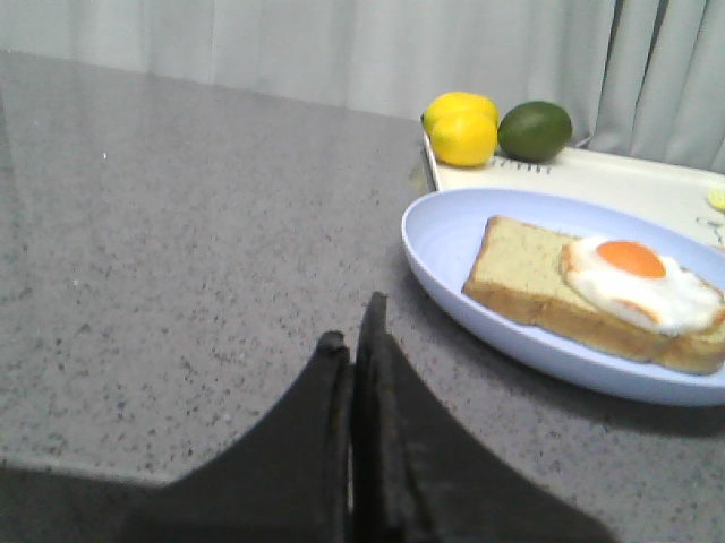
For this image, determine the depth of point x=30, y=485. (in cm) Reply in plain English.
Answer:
Point x=30, y=485 lies at roughly 18.3 cm from the camera.
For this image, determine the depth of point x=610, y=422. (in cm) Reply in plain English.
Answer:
Point x=610, y=422 lies at roughly 24.6 cm from the camera.
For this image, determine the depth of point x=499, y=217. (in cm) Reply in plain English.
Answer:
Point x=499, y=217 lies at roughly 38.7 cm from the camera.
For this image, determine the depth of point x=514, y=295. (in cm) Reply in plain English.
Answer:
Point x=514, y=295 lies at roughly 29.3 cm from the camera.
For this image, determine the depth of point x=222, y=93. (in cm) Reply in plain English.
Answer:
Point x=222, y=93 lies at roughly 72.4 cm from the camera.
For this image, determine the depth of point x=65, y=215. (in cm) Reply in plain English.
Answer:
Point x=65, y=215 lies at roughly 34.5 cm from the camera.
